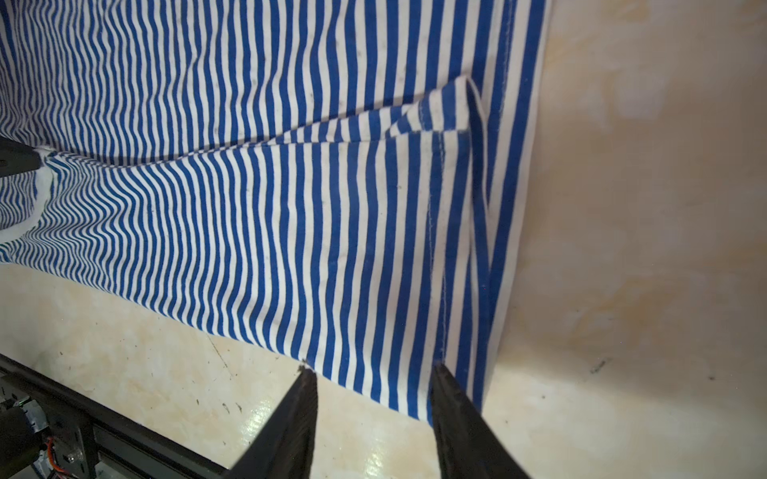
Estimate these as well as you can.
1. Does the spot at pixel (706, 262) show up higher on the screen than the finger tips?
Yes.
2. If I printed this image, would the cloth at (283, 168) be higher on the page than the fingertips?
Yes.
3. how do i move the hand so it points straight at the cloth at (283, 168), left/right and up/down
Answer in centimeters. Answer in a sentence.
Move the gripper 4.6 centimetres left and 5.0 centimetres up.
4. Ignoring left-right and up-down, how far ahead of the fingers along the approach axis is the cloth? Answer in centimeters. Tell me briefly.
The cloth: 8.0 centimetres.
